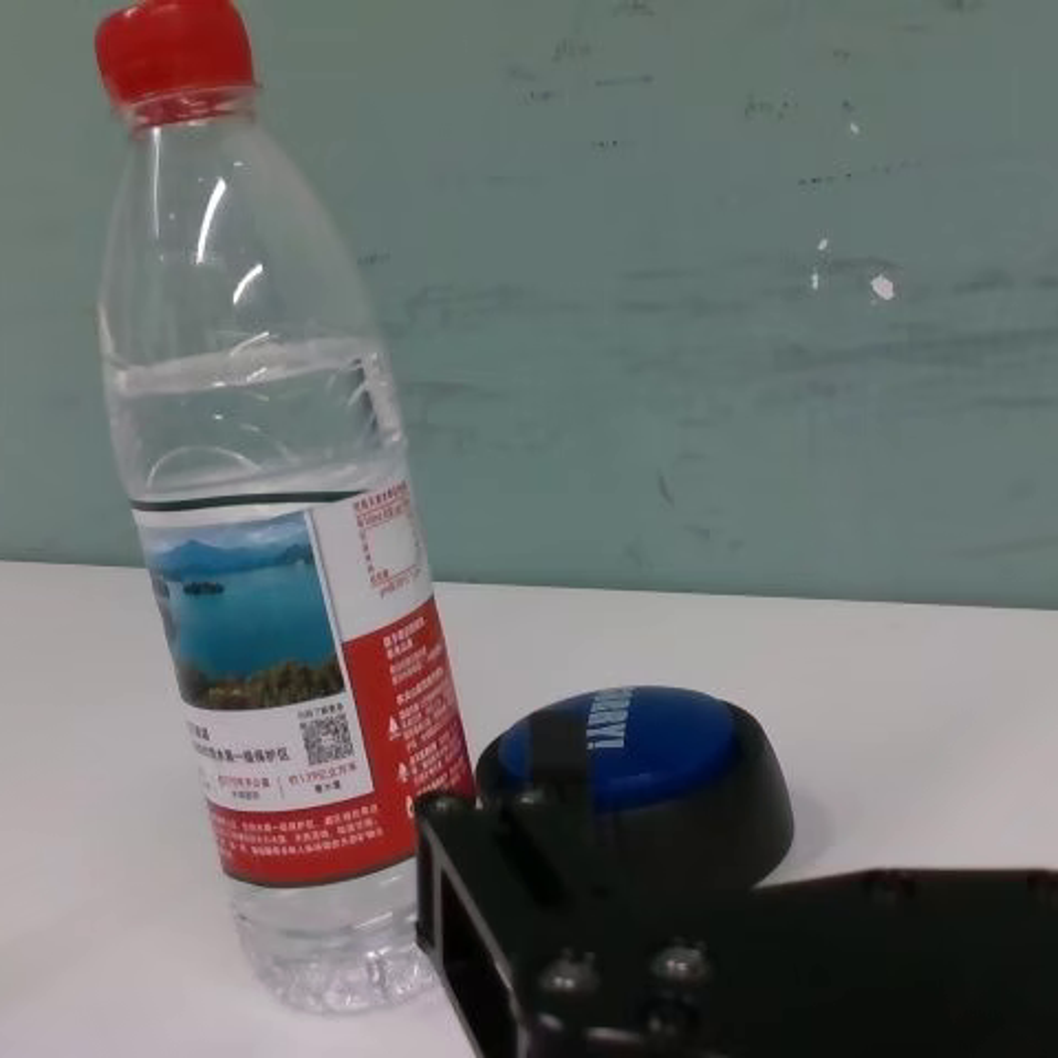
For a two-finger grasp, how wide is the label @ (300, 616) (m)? 0.059 m.
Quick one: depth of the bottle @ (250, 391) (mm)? 274 mm.
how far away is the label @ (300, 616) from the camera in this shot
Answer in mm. 282 mm.
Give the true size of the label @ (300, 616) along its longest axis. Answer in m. 0.085 m.
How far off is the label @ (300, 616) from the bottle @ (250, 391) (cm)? 4.8 cm.
